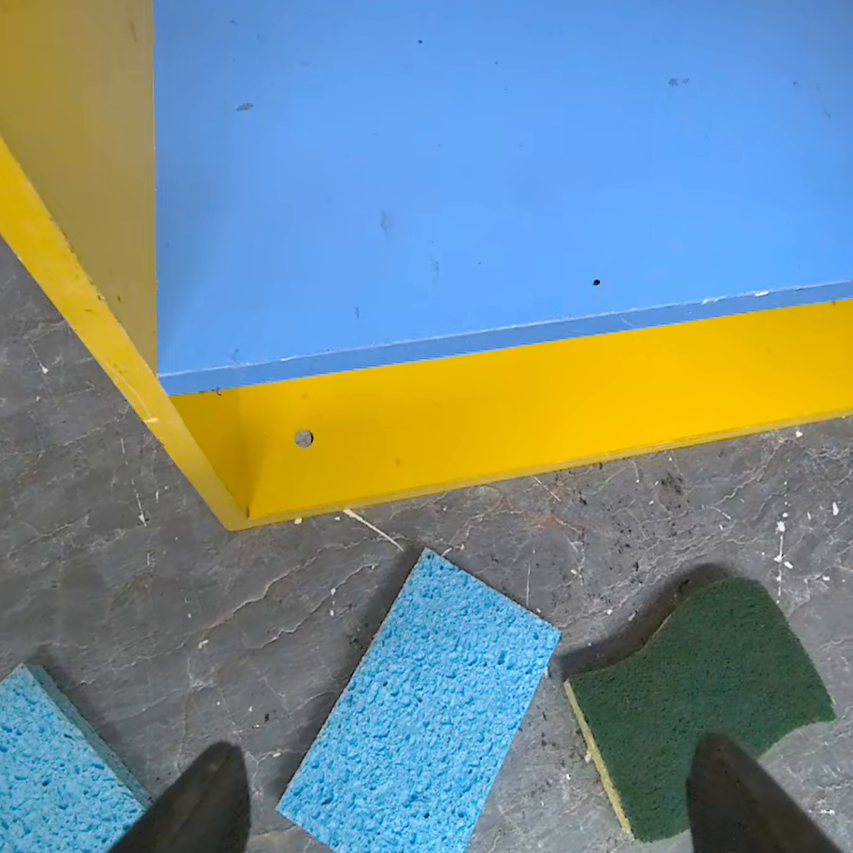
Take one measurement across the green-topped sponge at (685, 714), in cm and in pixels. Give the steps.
Real size: about 11.3 cm
Edge pixels: (599, 772), (797, 640)
Size in pixels = sqrt((797 - 599)^2 + (772 - 640)^2) = 238 px
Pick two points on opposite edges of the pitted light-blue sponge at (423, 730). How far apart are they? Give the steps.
Real size: about 7.4 cm
Edge pixels: (347, 686), (496, 772)
Size in pixels = sqrt((496 - 347)^2 + (772 - 686)^2) = 172 px
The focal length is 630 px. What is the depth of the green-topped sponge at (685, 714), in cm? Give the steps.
Distance = focal length * real size / size in pixels = 630 * 11.3 / 238 = 29.9 cm
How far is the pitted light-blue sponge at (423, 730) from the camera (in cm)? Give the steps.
Distance = focal length * real size / size in pixels = 630 * 7.4 / 172 = 27.1 cm
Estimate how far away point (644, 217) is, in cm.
24.1
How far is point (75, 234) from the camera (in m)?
0.146
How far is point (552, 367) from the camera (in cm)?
36.6
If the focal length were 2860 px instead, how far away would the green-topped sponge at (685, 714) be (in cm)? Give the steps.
Distance = focal length * real size / size in pixels = 2860 * 11.3 / 238 = 135.8 cm
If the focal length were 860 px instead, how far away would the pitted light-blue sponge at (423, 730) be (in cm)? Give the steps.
Distance = focal length * real size / size in pixels = 860 * 7.4 / 172 = 37.0 cm
